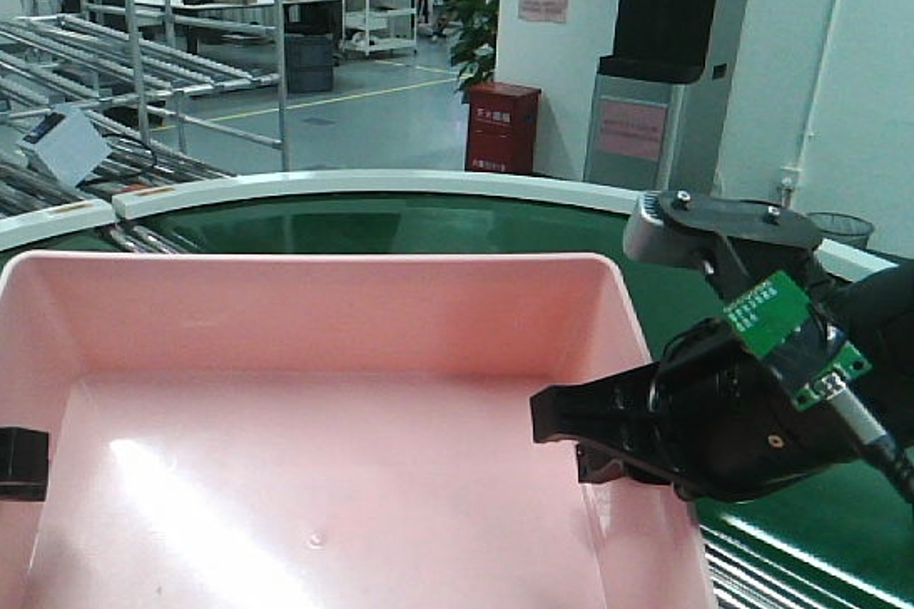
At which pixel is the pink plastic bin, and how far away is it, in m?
(293, 501), 0.456 m
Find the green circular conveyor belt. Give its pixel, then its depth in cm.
(864, 534), 78.9 cm
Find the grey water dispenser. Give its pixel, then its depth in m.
(657, 116), 3.304 m
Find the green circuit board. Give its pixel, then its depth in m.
(772, 322), 0.280 m
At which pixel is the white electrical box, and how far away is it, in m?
(62, 141), 1.969 m
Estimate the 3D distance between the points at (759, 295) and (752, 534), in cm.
59.0
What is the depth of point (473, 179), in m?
1.745
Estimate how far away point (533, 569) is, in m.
0.435
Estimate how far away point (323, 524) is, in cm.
44.8
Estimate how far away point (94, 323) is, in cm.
46.9
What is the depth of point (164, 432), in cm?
47.9
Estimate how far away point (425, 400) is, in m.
0.501
